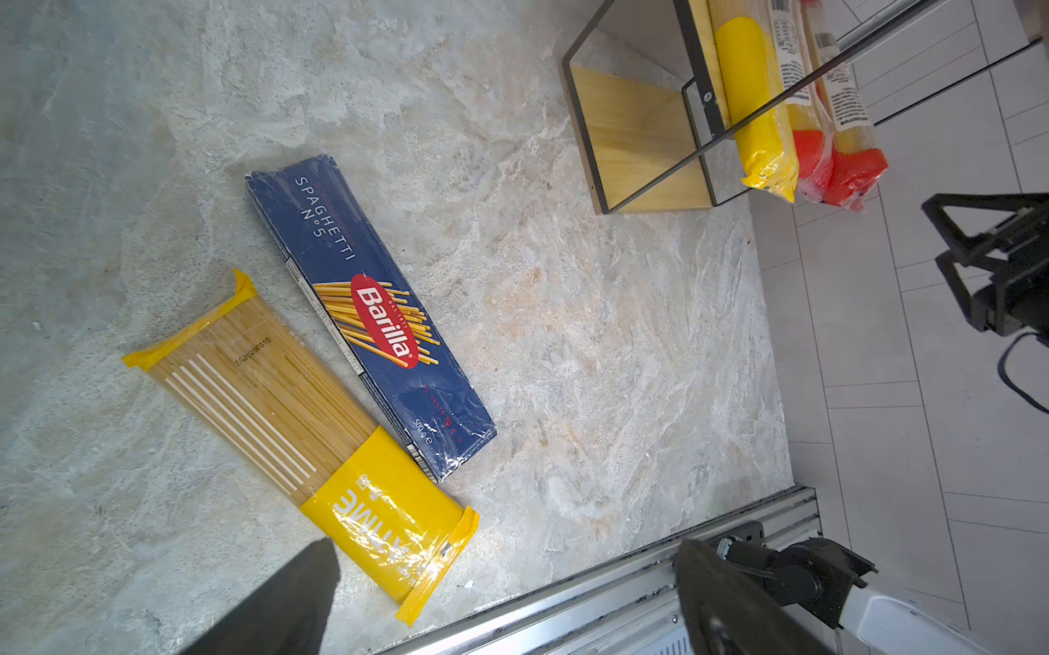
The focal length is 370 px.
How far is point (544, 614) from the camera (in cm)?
38.0
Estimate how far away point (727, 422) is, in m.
0.610
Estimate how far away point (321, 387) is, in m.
0.282
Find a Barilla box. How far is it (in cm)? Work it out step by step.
Location: (344, 269)
Opposite edges: (332, 335), (410, 287)
Span in pixels = √((410 - 332)² + (335 - 287)²) = 92 px
Real span ≈ 7.4 cm
Distance from the camera = focal length · real span / span in pixels = 370 · 7.4 / 92 = 29.8 cm
